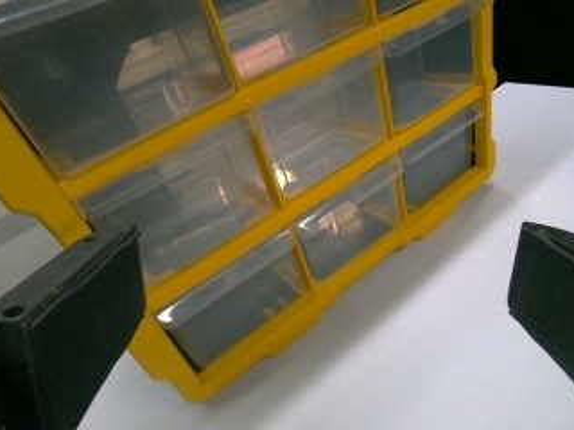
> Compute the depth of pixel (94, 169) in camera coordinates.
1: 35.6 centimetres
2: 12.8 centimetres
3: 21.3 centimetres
3: 21.3 centimetres
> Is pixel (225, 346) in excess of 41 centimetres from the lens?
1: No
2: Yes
1: No
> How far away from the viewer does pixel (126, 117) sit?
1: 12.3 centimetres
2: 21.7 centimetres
2: 21.7 centimetres
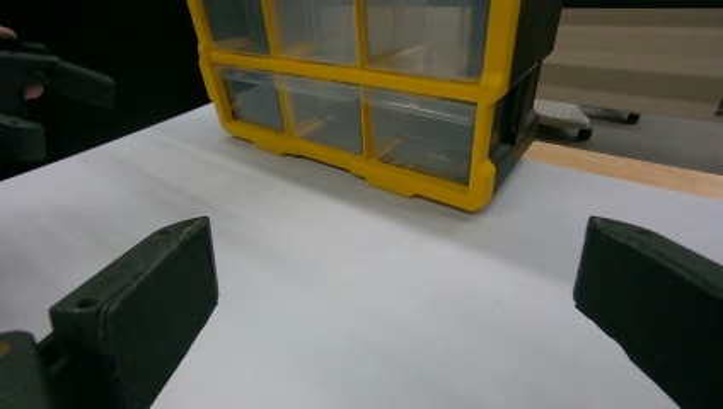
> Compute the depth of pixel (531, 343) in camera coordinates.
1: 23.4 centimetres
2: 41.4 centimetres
1: 23.4 centimetres
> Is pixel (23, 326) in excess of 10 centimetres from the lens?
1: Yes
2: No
1: Yes
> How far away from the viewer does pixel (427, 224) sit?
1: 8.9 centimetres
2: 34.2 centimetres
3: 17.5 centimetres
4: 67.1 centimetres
2: 34.2 centimetres
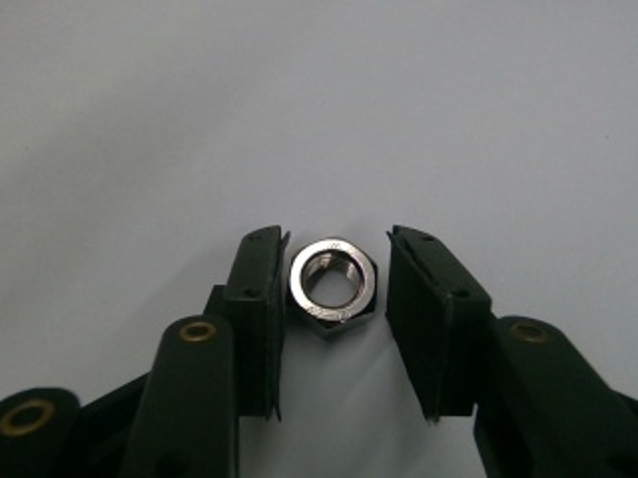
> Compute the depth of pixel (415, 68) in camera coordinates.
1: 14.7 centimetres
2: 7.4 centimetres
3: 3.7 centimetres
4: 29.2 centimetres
1: 14.7 centimetres
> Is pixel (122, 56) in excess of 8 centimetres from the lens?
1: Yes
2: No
1: Yes
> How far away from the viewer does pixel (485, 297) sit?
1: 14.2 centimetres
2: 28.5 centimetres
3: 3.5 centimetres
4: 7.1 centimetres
4: 7.1 centimetres
